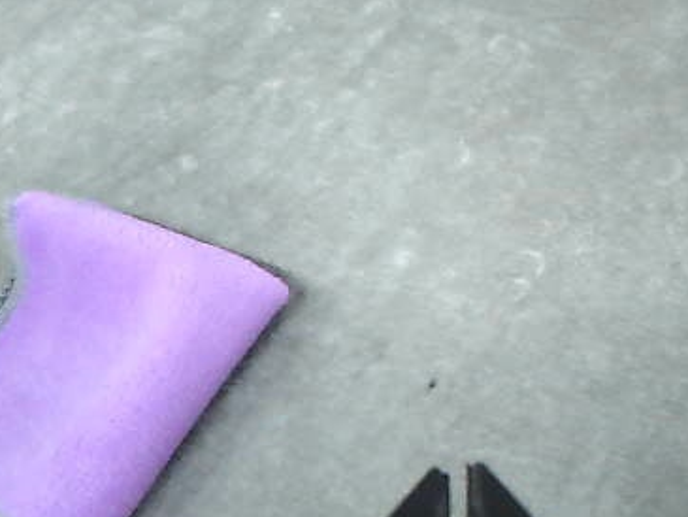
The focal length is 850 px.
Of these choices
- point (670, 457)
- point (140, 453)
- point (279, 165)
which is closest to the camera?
point (670, 457)

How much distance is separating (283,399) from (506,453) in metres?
0.084

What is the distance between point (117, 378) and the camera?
1.062 feet

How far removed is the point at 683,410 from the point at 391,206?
0.461ft

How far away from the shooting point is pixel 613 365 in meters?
0.267

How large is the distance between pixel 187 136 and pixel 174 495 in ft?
0.580

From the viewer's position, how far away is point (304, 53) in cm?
41.6

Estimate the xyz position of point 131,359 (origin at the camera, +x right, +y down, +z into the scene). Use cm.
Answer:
(-7.7, 3.7, 32.5)

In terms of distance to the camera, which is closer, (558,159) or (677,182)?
(677,182)

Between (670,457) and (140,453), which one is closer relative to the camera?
(670,457)

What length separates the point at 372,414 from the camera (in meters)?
0.288

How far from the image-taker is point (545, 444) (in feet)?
0.854

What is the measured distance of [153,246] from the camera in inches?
13.36

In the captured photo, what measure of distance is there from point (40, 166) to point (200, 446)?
0.629 feet

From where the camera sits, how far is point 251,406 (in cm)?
30.8

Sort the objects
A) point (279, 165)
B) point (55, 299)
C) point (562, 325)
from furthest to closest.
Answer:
point (279, 165) > point (55, 299) > point (562, 325)

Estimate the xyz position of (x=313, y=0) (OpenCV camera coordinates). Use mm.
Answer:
(-14, -129, 439)

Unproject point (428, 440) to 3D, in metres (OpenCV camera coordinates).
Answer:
(0.027, 0.059, 0.275)

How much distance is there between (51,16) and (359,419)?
338 mm

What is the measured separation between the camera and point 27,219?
371 millimetres

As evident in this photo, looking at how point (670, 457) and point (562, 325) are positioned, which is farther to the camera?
point (562, 325)

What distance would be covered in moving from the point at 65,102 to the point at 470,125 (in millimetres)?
220

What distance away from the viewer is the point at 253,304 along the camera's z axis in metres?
0.311
